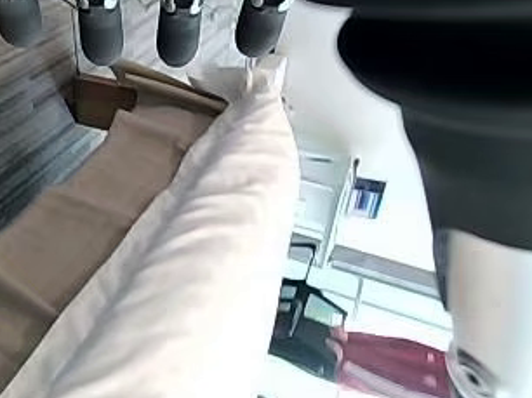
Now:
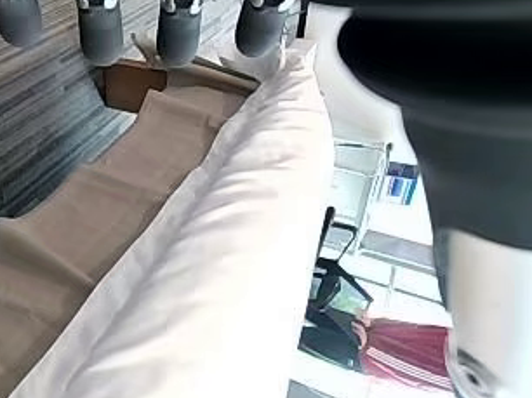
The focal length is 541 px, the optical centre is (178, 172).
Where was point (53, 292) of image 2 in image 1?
[14, 323]
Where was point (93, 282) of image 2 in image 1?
[55, 312]
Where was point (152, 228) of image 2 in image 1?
[117, 255]
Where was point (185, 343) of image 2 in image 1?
[147, 376]
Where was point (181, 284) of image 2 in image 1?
[145, 314]
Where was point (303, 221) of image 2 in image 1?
[270, 245]
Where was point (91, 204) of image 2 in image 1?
[57, 228]
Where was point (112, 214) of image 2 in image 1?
[78, 239]
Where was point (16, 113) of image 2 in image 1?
out of view
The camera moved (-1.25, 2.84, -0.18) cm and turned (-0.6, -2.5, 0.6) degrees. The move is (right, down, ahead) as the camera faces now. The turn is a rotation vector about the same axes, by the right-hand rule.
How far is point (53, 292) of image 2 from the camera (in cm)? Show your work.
Match in image 1: (14, 323)
Lens distortion: small
Corrected for the turn = (14, 323) rotated by (0.6, 2.5, -0.6) degrees = (41, 317)
Shift in y = 317 - 292 = 25 px
Pixels from centre = 317 - 172 = 145 px
Depth = (focal length * move down - pixels from centre * move ahead) / shift = (541 * 2.84 - 145 * (-0.18)) / 25 = (1536.44 - (-26.1)) / 25 = 1562.54 / 25 = 62.5 cm
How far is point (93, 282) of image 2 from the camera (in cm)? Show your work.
Match in image 1: (55, 312)
Lens distortion: small
Corrected for the turn = (55, 312) rotated by (0.6, 2.5, -0.6) degrees = (81, 306)
Shift in y = 306 - 282 = 24 px
Pixels from centre = 306 - 172 = 134 px
Depth = (focal length * move down - pixels from centre * move ahead) / shift = (541 * 2.84 - 134 * (-0.18)) / 24 = (1536.44 - (-24.12)) / 24 = 1560.56 / 24 = 65.0 cm
